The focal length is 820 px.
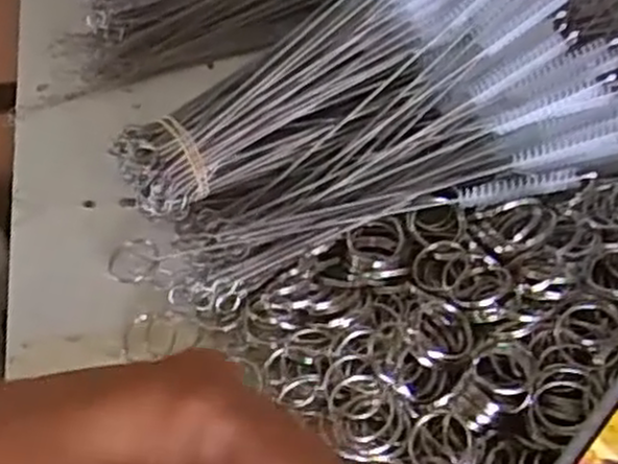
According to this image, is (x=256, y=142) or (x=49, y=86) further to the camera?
(x=49, y=86)

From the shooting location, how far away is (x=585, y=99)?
0.367 m

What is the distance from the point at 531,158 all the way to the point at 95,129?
21.7 cm

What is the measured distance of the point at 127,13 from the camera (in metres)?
0.446

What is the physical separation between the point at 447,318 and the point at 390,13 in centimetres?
15.1

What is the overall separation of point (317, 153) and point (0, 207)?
0.555m

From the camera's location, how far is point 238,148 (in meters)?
0.380

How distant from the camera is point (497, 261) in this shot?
0.345 meters

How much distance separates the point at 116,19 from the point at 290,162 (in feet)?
0.467

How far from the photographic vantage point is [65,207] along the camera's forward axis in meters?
0.397

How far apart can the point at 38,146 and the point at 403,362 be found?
8.58 inches

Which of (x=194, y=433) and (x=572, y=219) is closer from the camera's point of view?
(x=194, y=433)

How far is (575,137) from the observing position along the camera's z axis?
1.198 ft

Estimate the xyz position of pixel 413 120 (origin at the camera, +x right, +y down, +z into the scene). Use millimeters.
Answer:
(48, -51, 382)

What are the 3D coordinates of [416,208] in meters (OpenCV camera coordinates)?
(0.046, -0.010, 0.359)

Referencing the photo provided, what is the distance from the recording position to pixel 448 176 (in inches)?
14.46

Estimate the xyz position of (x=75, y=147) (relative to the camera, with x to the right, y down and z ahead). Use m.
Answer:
(-0.120, -0.043, 0.414)

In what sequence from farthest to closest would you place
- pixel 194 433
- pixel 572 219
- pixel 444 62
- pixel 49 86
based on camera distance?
1. pixel 49 86
2. pixel 444 62
3. pixel 572 219
4. pixel 194 433

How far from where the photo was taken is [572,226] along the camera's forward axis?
34.9 centimetres

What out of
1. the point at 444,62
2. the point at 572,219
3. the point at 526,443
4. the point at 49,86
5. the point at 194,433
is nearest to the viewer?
the point at 194,433

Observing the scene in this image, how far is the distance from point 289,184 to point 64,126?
5.17 inches

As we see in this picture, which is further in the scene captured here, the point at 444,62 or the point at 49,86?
the point at 49,86

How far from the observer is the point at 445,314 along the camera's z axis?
33.6 centimetres
